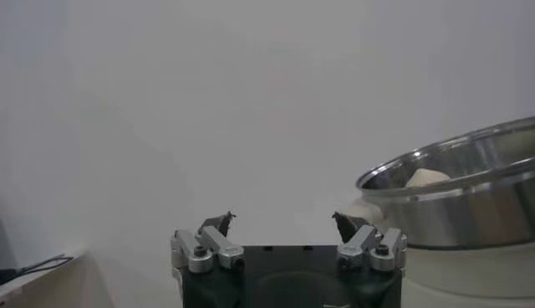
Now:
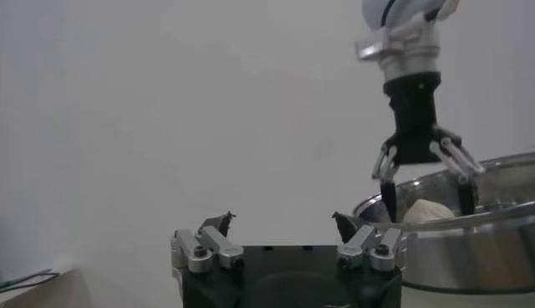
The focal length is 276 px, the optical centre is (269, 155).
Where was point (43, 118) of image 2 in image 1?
[43, 107]
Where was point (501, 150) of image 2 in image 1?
[500, 119]
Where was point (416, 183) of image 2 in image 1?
[417, 154]
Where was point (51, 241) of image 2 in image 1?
[61, 227]
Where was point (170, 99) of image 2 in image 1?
[168, 82]
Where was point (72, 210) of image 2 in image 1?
[79, 197]
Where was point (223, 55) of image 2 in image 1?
[219, 35]
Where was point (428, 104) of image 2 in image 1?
moved
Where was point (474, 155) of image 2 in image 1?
[474, 124]
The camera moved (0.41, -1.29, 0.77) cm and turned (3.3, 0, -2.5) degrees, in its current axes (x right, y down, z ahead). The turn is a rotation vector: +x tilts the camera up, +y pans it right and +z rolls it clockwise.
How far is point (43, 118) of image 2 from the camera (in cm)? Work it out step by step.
In image 1: (43, 107)
Lens distortion: small
With the camera's turn undone = (43, 107) rotated by (-3.3, 0, 2.5) degrees = (47, 114)
Disparity in x = 47 - 43 = 4 px, too small to triangulate
Depth by eye: about 67.4 cm
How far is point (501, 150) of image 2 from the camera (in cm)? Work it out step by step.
In image 1: (500, 119)
Lens distortion: small
With the camera's turn undone = (500, 119) rotated by (-3.3, 0, 2.5) degrees = (500, 145)
Disparity in y = 145 - 150 = -5 px, too small to triangulate
Depth by eye: about 73.0 cm
